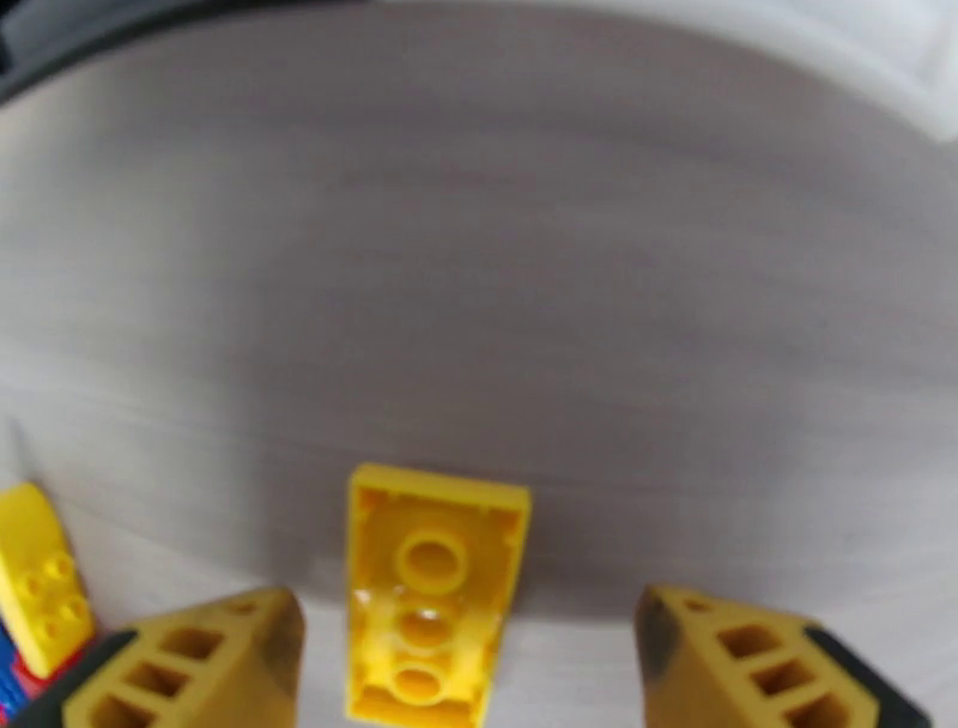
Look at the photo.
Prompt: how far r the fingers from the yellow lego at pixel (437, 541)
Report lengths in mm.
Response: Approx. 19 mm.

